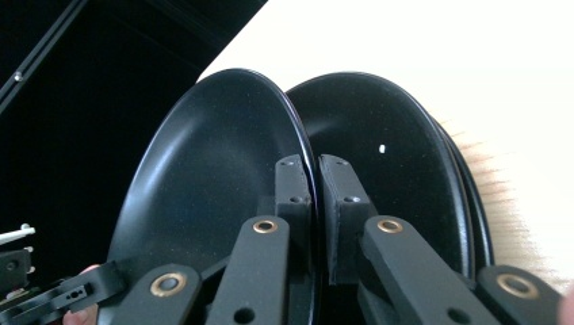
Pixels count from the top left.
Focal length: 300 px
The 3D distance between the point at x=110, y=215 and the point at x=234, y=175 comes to 1.155 meters.
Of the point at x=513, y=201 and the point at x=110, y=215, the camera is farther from the point at x=110, y=215.
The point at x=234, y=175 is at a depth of 0.176 meters.
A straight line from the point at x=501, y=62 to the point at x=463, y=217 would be 0.083 meters long.
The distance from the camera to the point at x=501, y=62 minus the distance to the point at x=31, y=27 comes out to -0.799 meters.
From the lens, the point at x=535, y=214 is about 0.100 meters away.
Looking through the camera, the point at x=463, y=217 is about 0.095 meters away.
